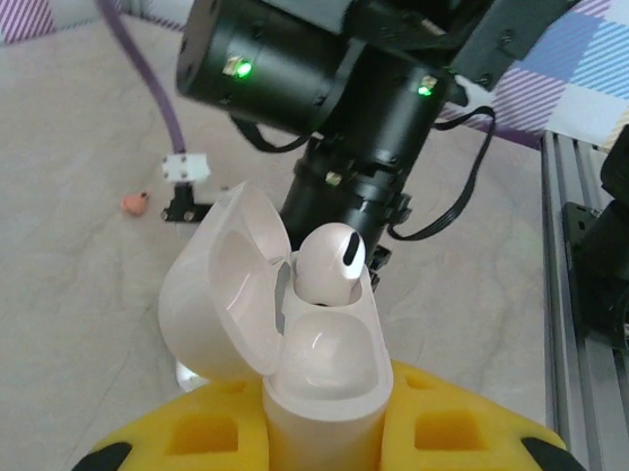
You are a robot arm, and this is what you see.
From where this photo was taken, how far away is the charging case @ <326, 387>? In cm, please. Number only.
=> 6.9
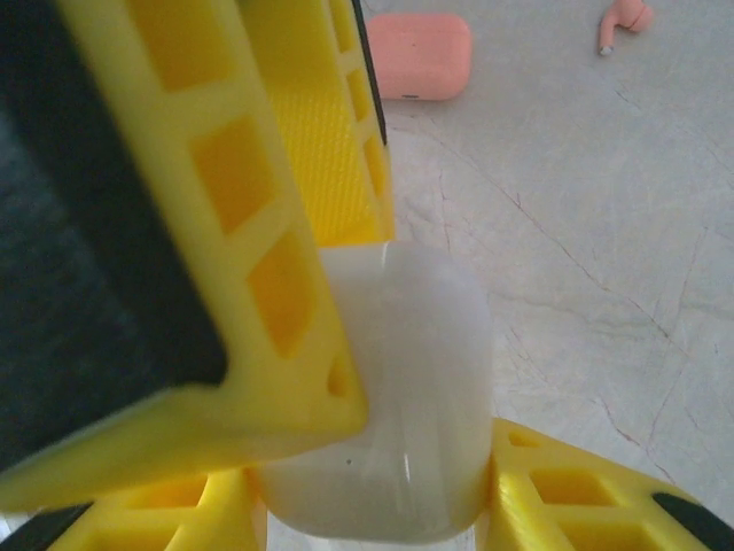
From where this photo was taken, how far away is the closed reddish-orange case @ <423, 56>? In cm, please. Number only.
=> 23.2
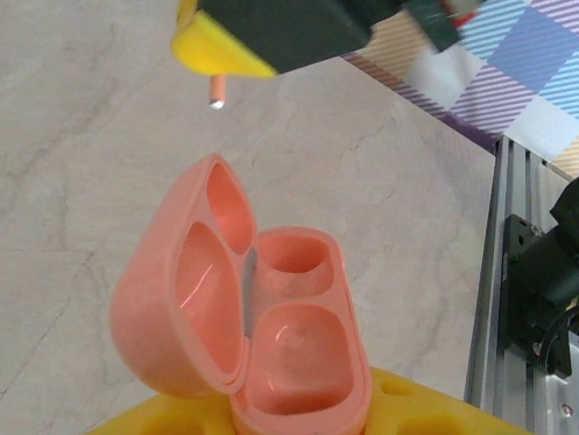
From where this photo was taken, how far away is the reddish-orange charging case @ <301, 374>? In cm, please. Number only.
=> 7.1
